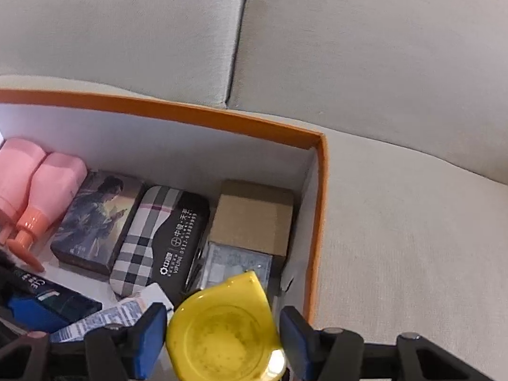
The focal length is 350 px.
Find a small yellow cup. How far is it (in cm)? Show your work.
Position in the image: (225, 347)
Endpoints: (170, 359), (275, 324)
Size in pixels = sqrt((275 - 170)**2 + (359 - 324)**2) = 111 px
Actual size ~ 4.0 cm
Depth = focal length * actual size / size in pixels = 350 * 4.0 / 111 = 12.6 cm
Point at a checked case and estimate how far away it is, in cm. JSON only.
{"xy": [160, 236], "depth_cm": 30.0}
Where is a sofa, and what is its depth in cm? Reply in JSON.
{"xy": [442, 241], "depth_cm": 38.0}
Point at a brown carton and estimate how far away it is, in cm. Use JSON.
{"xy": [254, 218], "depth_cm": 29.1}
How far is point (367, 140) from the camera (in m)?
0.457
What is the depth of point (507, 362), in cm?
30.0
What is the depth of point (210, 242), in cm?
27.9
